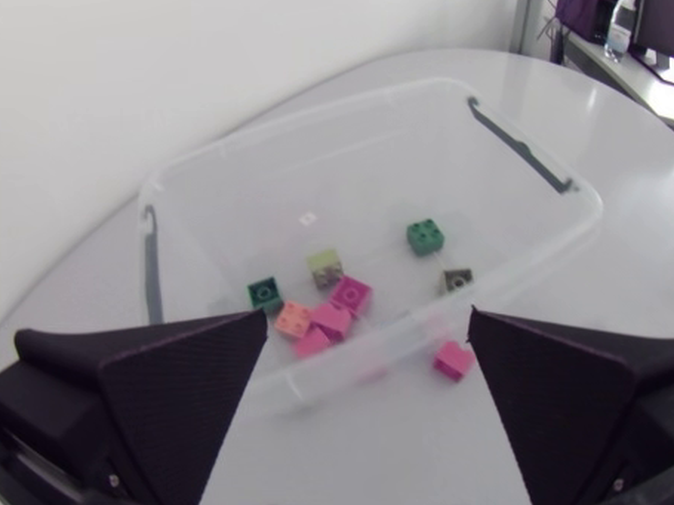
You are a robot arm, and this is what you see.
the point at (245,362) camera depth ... 0.094 metres.
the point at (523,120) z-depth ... 0.495 metres.
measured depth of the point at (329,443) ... 0.264 metres.
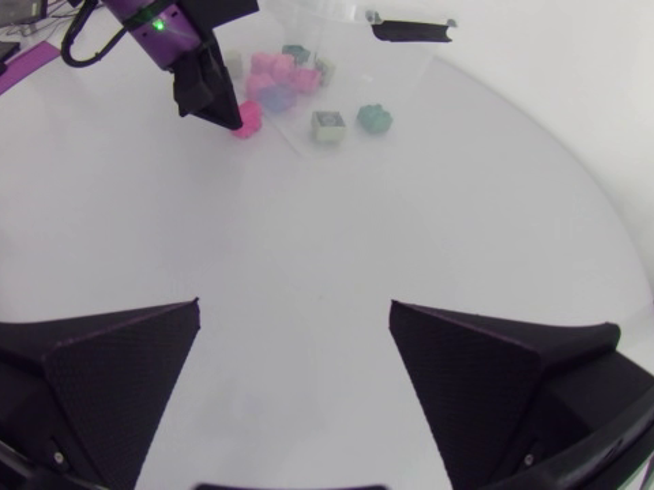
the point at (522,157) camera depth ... 0.425 metres.
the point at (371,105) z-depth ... 0.314 metres.
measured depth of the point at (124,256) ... 0.223 metres.
